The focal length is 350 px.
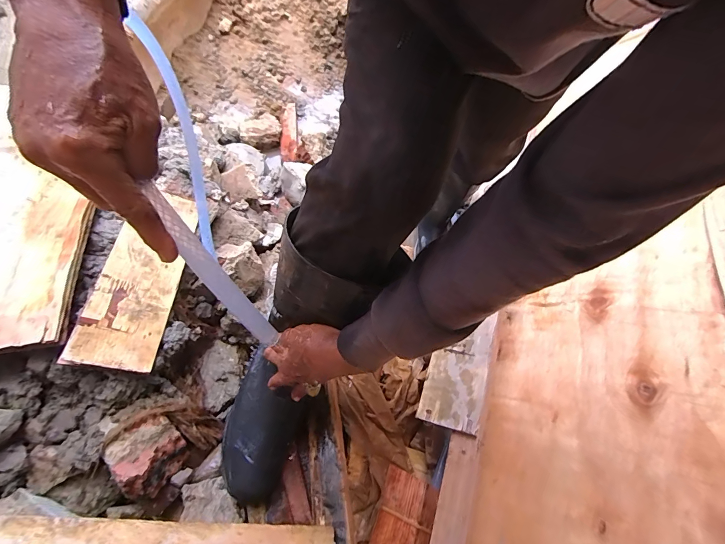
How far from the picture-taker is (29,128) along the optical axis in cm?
19.3

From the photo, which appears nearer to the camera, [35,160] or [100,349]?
[35,160]

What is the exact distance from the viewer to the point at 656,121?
0.158m

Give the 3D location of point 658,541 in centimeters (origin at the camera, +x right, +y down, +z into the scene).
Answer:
(35.8, 32.6, 42.0)

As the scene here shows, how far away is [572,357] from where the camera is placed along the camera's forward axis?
1.967 feet

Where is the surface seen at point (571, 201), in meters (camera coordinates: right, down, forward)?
(0.118, -0.040, 0.195)

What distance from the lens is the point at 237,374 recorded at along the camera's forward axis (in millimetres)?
655

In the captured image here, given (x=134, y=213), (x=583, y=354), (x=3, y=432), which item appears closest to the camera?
(x=134, y=213)

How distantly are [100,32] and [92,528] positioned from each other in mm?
520

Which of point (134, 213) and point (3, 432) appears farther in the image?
point (3, 432)

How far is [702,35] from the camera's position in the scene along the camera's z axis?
0.140 m

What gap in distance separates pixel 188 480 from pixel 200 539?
104mm

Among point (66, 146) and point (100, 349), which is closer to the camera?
point (66, 146)

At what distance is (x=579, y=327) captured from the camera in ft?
2.026

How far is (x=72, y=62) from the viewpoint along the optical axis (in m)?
0.189

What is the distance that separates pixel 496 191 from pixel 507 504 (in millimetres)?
523

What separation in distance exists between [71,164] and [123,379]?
42.8 cm

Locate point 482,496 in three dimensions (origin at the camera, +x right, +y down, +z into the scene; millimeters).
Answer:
(195, 365, 563)

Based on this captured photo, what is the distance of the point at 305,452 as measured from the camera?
1.894ft

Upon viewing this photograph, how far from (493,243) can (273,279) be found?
616 millimetres

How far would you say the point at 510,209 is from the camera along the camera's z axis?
23.3cm

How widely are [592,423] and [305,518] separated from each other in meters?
0.457

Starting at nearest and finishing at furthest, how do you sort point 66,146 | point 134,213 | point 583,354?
point 66,146
point 134,213
point 583,354
